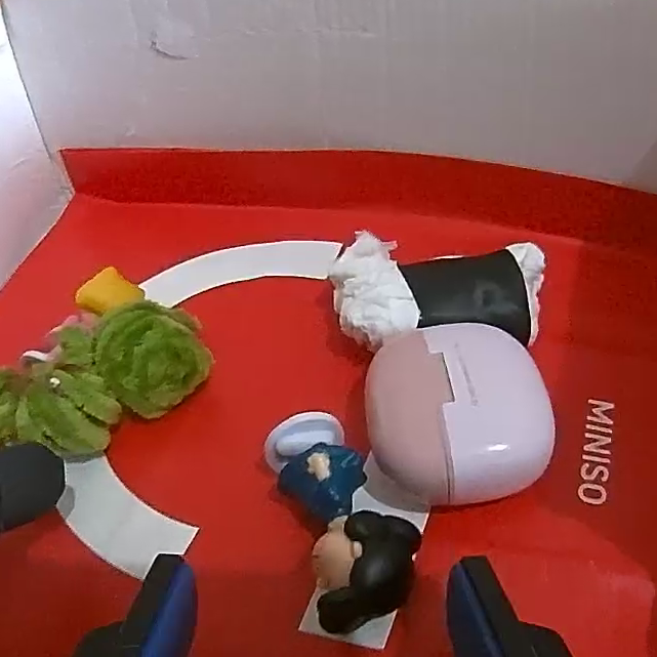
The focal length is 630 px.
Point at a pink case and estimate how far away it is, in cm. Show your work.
Location: (461, 420)
Edges: (368, 426), (549, 402)
Apparent size = √((549 - 368)² + (426 - 402)²) = 183 px
Physical size ≈ 4.4 cm
Distance from the camera = focal length · physical size / apparent size = 630 · 4.4 / 183 = 15.1 cm
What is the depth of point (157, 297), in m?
0.218
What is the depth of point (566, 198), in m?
0.193
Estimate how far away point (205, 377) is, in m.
0.191
